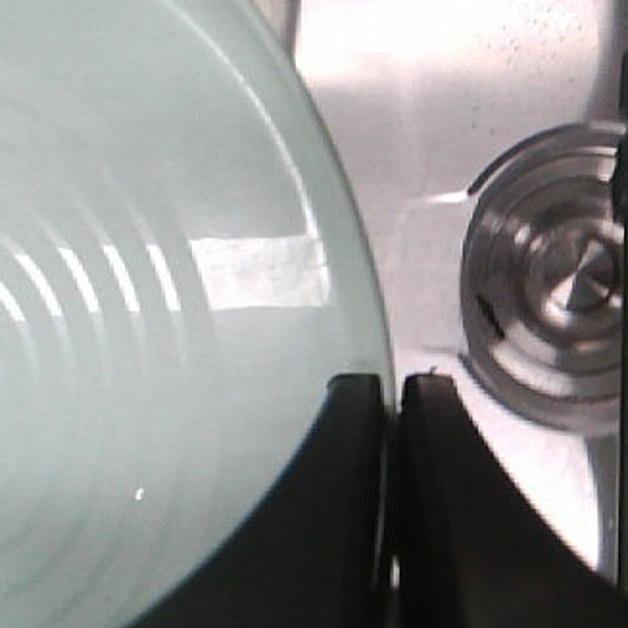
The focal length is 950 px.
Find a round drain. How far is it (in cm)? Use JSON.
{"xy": [542, 244], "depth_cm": 43.6}
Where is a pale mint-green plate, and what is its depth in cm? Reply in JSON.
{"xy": [77, 275], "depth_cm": 16.7}
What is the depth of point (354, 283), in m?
0.148
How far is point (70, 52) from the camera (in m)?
0.167
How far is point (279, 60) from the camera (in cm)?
15.2
